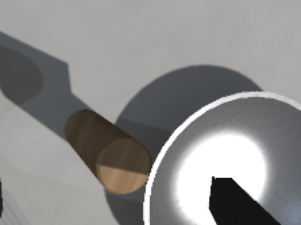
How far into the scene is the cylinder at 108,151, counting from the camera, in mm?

173 millimetres

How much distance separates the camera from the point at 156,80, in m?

0.258 metres

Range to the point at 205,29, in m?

0.265 metres

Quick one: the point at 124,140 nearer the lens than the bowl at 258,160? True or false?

True

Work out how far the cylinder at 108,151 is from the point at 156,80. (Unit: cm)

9.4 centimetres

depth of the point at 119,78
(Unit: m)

0.249 metres

